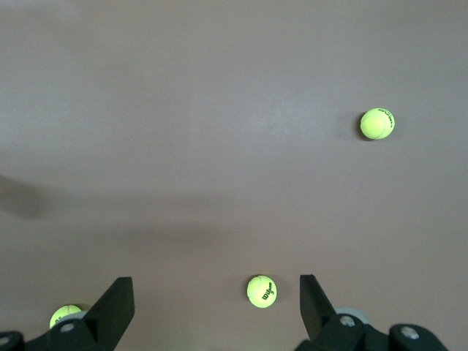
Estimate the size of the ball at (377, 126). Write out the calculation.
Physical span: about 6.4 cm
Edge pixels: (377, 108), (377, 139)
Apparent span = 139 - 108 = 31 px
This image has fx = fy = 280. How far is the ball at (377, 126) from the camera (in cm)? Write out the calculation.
Depth = focal length * physical span / apparent span = 280 * 6.4 / 31 = 57.8 cm
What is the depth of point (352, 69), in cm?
62.5
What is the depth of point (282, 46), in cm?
62.2
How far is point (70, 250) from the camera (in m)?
0.675
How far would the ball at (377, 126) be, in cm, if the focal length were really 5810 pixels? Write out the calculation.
Depth = focal length * physical span / apparent span = 5810 * 6.4 / 31 = 1199.5 cm
